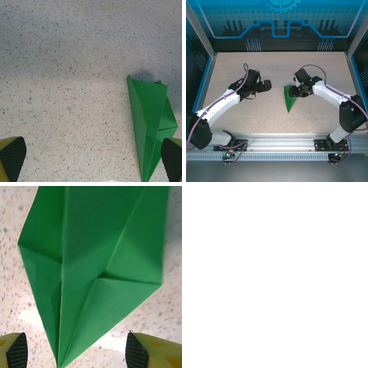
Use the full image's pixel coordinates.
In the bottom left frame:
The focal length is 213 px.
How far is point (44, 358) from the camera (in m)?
0.21
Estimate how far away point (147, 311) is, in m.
0.17
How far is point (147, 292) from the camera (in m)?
0.15
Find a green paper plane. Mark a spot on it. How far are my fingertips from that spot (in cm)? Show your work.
Where the fingertips would meet: pixel (76, 343), depth ≈ 9.3 cm
Green paper plane: pixel (99, 240), depth ≈ 15.1 cm
Forward = object depth - fingertip depth = 15.1 - 9.3 = 5.8 cm
Right of the fingertips ≈ 1.8 cm
Down from the fingertips ≈ -5.1 cm
Distance = sqrt(forward^2 + right^2 + down^2) = sqrt(5.8^2 + 1.8^2 + (-5.1)^2) = 7.9 cm
